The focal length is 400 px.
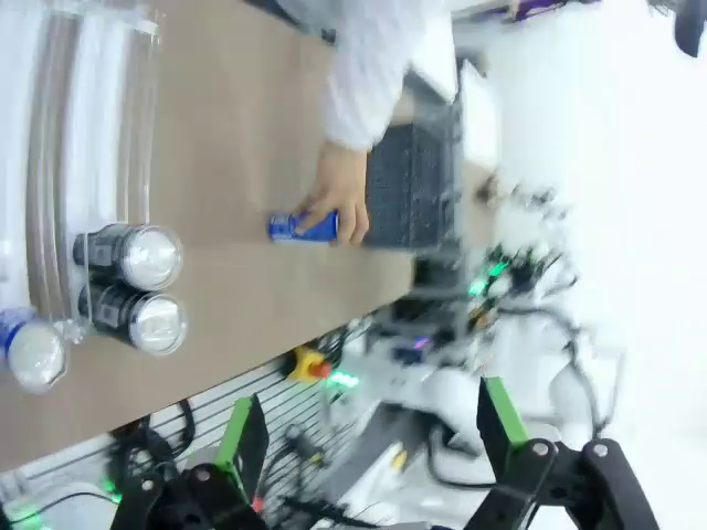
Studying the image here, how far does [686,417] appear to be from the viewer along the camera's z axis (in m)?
3.19

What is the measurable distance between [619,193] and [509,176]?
4.168ft

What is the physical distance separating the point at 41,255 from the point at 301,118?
50.3 centimetres

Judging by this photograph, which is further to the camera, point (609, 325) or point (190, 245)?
point (609, 325)

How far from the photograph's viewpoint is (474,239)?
2746 mm

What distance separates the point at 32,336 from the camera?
0.692 feet

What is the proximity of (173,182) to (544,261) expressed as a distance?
93.4 centimetres

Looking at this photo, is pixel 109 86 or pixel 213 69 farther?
pixel 213 69

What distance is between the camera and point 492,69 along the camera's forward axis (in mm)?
4138

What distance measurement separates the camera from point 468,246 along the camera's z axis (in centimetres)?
264.5

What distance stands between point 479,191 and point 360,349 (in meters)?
2.03

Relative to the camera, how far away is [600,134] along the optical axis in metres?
3.62

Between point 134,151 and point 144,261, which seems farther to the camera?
point 134,151

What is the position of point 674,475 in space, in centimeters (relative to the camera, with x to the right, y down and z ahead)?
(346.6, 210.1, 308.4)

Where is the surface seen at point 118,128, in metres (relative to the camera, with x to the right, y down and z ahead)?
(-0.280, -0.182, 0.378)

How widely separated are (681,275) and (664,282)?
212 mm

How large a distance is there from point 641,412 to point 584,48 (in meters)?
4.19

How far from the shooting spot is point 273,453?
904 mm

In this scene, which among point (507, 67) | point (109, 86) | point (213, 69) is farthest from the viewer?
point (507, 67)

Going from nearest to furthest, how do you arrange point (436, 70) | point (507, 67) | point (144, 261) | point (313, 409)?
point (144, 261), point (313, 409), point (436, 70), point (507, 67)

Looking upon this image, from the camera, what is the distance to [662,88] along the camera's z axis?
3.15 meters

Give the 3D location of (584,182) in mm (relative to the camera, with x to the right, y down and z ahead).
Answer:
(2422, -1118, 3776)

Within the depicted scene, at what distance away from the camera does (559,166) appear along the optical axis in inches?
153.61
